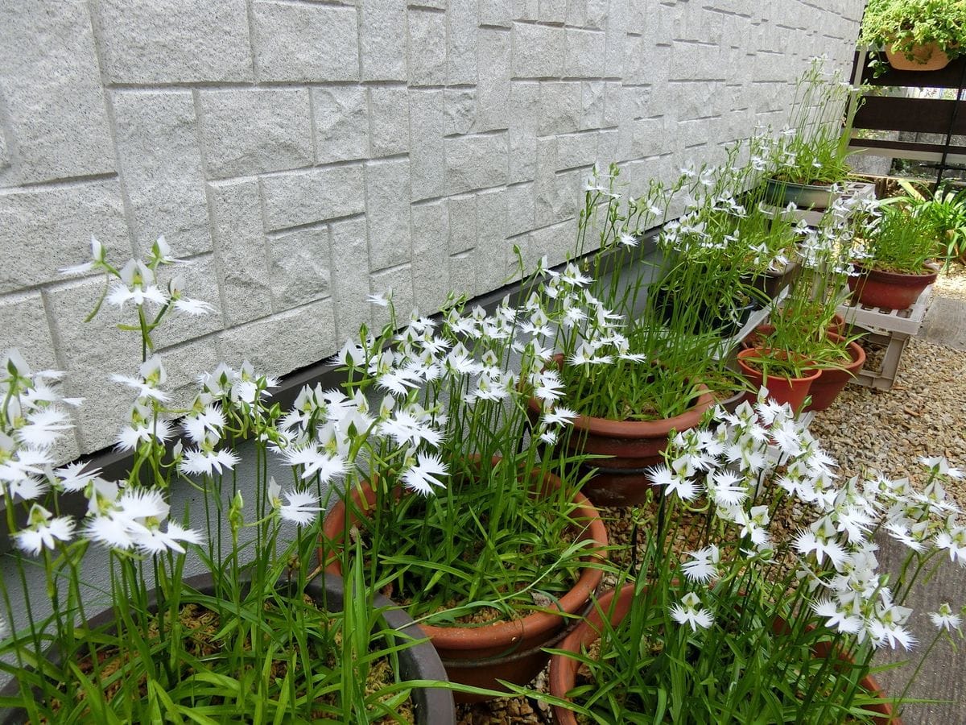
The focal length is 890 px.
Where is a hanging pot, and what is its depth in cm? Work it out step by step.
Position in the image: (918, 58)
Endpoints: (885, 58), (948, 58)
Apparent span = 948 − 885 = 63 px
Real span ≈ 21.7 cm
Depth = focal length × real span / apparent span = 890 × 21.7 / 63 = 306.6 cm
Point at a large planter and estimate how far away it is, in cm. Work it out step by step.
Position in the image: (498, 638)
Endpoints: (320, 561), (571, 624)
Apparent span = √((571 − 320)² + (624 − 561)²) = 259 px
Real span ≈ 28.6 cm
Depth = focal length × real span / apparent span = 890 × 28.6 / 259 = 98.3 cm
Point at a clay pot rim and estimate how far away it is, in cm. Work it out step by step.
Position in the image: (530, 619)
Endpoints: (325, 569), (602, 579)
Apparent span = √((602 − 325)² + (579 − 569)²) = 277 px
Real span ≈ 30.2 cm
Depth = focal length × real span / apparent span = 890 × 30.2 / 277 = 97.0 cm
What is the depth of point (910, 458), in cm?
175.9
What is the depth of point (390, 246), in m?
1.284
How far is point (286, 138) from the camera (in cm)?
110.2
